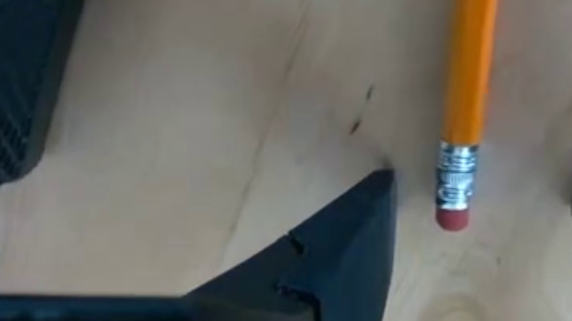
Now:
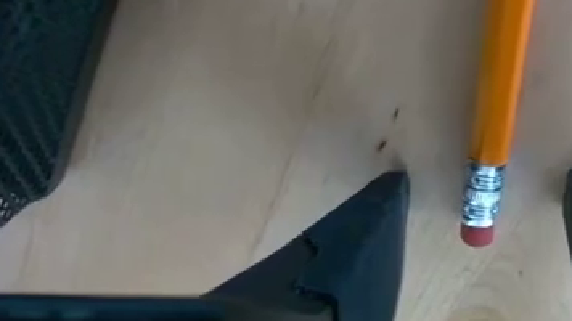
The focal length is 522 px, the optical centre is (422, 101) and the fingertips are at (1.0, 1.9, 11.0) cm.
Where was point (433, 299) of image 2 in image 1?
[410, 287]
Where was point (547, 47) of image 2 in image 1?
[519, 24]
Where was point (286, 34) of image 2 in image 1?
[258, 12]
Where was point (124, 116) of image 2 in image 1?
[97, 97]
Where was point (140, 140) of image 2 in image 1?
[114, 123]
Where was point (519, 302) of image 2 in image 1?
[498, 291]
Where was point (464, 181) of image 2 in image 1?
[438, 163]
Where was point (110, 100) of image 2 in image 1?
[83, 79]
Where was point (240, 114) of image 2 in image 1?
[212, 95]
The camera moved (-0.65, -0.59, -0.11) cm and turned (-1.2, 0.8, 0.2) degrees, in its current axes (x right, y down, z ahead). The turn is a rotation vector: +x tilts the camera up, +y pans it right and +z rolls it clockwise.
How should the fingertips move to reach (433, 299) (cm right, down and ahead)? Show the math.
Match in image 1: (410, 287)
Lens distortion: small
Corrected for the turn = (410, 287) rotated by (1.2, -0.8, -0.2) degrees = (403, 275)
Parallax in x = 403 - 433 = -30 px
Pixels from centre = 403 - 422 = -19 px
Depth = (focal length · move right - pixels from centre · move ahead) / parallax = (522 · (-0.65) - (-19) · (-0.11)) / (-30) = (-339.3 - 2.09) / (-30) = -341.39 / (-30) = 11.4 cm
Right of the camera = (x - centre x) · depth / focal length = (433 - 422) · 11.4 / 522 = 0.2 cm
Down from the camera = (y - centre y) · depth / focal length = (299 - 101) · 11.4 / 522 = 4.3 cm
From the fingertips = (right, down, depth) - fingertips = (0.2, 4.3, 11.4) - (1.0, 1.9, 11.0) = (-0.8, 2.4, 0.4) cm
Would closing now pinch that exact spot? no
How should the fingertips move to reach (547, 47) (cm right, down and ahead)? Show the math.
Match in image 1: (519, 24)
Lens distortion: small
Corrected for the turn = (519, 24) rotated by (1.2, -0.8, -0.2) degrees = (511, 13)
Parallax in x = 511 - 547 = -36 px
Pixels from centre = 511 - 422 = 89 px
Depth = (focal length · move right - pixels from centre · move ahead) / parallax = (522 · (-0.65) - 89 · (-0.11)) / (-36) = (-339.3 - (-9.79)) / (-36) = -329.51 / (-36) = 9.2 cm
Right of the camera = (x - centre x) · depth / focal length = (547 - 422) · 9.2 / 522 = 2.2 cm
Down from the camera = (y - centre y) · depth / focal length = (47 - 101) · 9.2 / 522 = -1.0 cm
From the fingertips = (right, down, depth) - fingertips = (2.2, -1.0, 9.2) - (1.0, 1.9, 11.0) = (1.2, -2.9, -1.8) cm
Would closing now pinch that exact spot? no
